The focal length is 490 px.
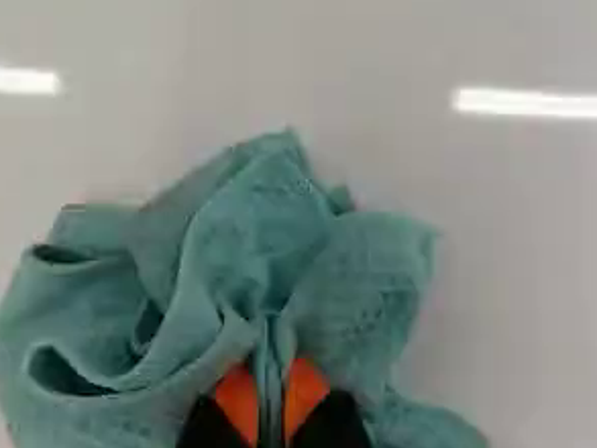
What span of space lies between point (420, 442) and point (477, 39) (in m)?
0.174

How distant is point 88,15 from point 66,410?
173mm

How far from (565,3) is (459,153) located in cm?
8.3

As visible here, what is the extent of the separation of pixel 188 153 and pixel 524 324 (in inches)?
6.37

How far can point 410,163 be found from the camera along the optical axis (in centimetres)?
22.0

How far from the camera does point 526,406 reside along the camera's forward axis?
20.2cm

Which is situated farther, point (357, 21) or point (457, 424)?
point (357, 21)

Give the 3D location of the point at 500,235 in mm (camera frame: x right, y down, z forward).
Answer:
(86, 6, 215)

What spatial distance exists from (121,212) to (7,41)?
0.321 ft

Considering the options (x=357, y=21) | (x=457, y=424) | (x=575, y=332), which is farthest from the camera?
(x=357, y=21)

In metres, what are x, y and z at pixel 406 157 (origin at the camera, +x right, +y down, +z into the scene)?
(0.046, -0.027, 0.220)

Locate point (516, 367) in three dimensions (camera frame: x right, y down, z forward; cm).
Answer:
(9.2, 6.1, 20.5)

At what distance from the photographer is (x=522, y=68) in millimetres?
230

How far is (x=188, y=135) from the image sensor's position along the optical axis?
0.714ft

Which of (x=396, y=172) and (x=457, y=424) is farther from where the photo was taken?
(x=396, y=172)

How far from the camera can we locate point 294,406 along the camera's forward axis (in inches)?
5.45

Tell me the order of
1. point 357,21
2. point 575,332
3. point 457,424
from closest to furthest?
point 457,424
point 575,332
point 357,21

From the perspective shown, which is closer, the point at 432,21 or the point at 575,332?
the point at 575,332

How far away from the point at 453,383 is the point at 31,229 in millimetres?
193

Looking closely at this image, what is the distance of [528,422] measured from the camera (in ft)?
0.658

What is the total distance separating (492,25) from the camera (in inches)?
9.18

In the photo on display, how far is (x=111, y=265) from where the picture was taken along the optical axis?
18.1 centimetres

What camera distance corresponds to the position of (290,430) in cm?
13.0
